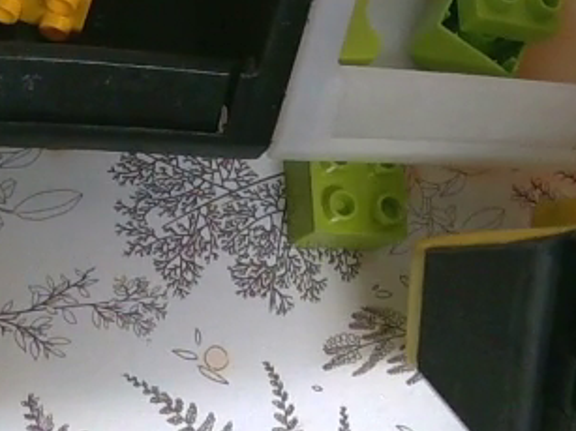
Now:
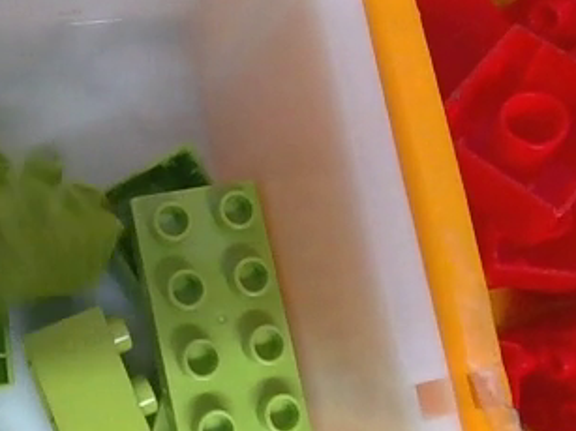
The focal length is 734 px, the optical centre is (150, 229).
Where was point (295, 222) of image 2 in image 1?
out of view
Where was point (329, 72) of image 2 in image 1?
out of view
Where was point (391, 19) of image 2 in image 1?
out of view
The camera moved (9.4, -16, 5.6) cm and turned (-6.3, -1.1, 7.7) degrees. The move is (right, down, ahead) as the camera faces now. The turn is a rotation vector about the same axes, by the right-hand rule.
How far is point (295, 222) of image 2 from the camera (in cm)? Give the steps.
Same point in image 1: out of view, so can't triangulate
Estimated depth ≈ 16.7 cm
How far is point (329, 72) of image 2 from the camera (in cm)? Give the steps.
Same point in image 1: out of view, so can't triangulate
Estimated depth ≈ 14.3 cm
